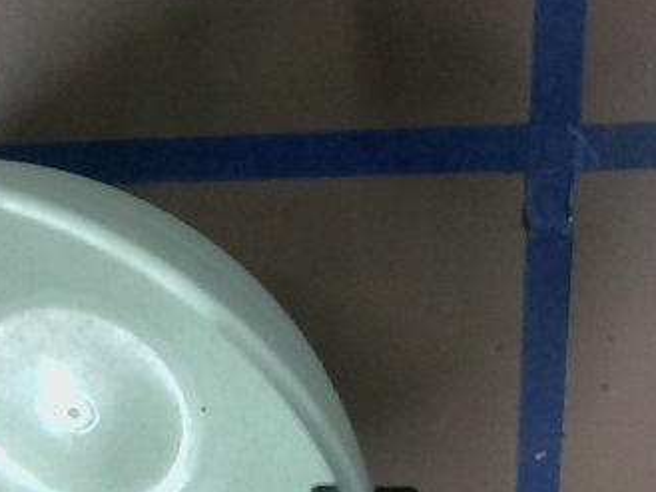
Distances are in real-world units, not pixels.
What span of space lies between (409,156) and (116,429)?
0.274ft

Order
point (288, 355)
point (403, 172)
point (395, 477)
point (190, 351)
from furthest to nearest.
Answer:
point (395, 477), point (403, 172), point (190, 351), point (288, 355)

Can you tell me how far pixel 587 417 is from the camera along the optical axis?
22.1 centimetres

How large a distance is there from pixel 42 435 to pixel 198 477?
0.034 m

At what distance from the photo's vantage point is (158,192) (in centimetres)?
20.2

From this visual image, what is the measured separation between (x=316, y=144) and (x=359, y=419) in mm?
68

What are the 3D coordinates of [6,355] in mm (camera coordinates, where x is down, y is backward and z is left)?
(22, -184, 64)

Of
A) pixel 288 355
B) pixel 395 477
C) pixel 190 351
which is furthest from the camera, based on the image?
pixel 395 477

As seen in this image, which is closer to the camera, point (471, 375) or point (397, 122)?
point (397, 122)

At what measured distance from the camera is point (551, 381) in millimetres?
217

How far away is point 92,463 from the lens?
19.3 cm

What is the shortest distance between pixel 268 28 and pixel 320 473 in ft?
0.291

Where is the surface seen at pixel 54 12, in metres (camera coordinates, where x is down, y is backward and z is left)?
(-0.048, -0.188, 0.056)

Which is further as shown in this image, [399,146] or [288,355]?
[399,146]

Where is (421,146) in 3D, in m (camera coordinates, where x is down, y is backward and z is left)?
(-0.021, -0.197, -0.020)

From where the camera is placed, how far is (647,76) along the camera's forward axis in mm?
190

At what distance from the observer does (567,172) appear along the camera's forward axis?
0.198m

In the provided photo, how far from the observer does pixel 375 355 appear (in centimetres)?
21.5

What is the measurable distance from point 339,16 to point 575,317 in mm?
86

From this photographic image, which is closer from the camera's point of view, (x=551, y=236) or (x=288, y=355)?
(x=288, y=355)

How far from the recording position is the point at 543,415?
0.724ft

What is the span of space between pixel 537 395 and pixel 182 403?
0.277 feet

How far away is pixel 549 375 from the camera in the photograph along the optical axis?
8.53 inches
